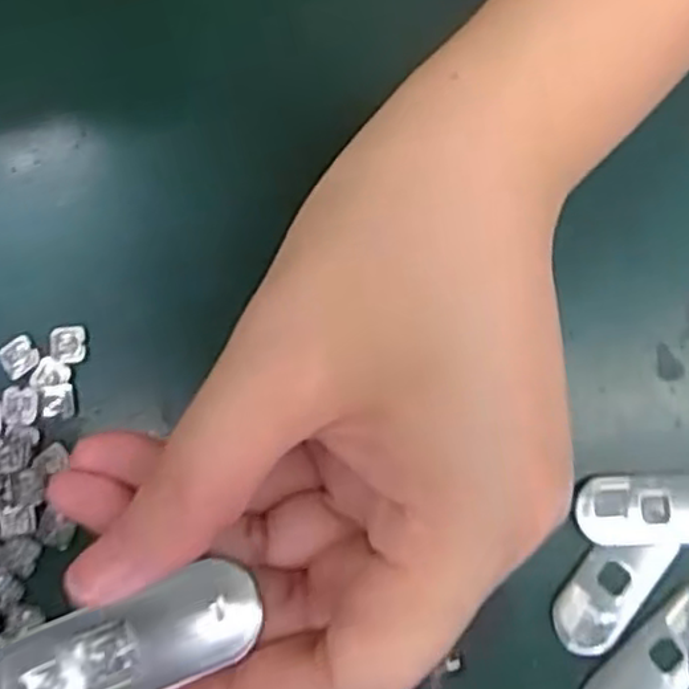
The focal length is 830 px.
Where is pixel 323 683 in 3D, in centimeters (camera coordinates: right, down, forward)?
(-0.4, 5.4, 14.3)

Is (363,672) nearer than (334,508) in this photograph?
Yes

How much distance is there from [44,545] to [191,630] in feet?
0.315

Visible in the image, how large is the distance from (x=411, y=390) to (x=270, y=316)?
0.093 feet

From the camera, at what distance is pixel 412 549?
0.136 m

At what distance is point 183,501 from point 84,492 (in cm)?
2.9

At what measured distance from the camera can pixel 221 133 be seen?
0.374 meters

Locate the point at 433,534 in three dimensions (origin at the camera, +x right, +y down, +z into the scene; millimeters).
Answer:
(14, 29, 135)

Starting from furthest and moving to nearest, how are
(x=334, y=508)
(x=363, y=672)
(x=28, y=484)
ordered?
(x=28, y=484)
(x=334, y=508)
(x=363, y=672)

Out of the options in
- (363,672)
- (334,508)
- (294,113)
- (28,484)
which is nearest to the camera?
(363,672)

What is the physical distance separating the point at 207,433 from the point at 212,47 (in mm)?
240

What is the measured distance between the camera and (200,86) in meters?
0.363

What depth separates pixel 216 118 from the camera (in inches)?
14.62

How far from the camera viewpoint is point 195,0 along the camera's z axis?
31.6 centimetres

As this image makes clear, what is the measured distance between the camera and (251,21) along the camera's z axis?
0.326 meters

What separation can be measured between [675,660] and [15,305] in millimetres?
299

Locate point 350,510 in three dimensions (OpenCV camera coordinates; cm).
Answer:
(0.1, 3.2, 16.7)

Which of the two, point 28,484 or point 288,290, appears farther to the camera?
point 28,484

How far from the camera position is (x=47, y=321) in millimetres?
388

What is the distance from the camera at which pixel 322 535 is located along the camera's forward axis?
168 millimetres

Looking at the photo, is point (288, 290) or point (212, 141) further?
point (212, 141)

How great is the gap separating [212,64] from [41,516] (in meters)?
0.205

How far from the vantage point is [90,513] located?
0.167 m
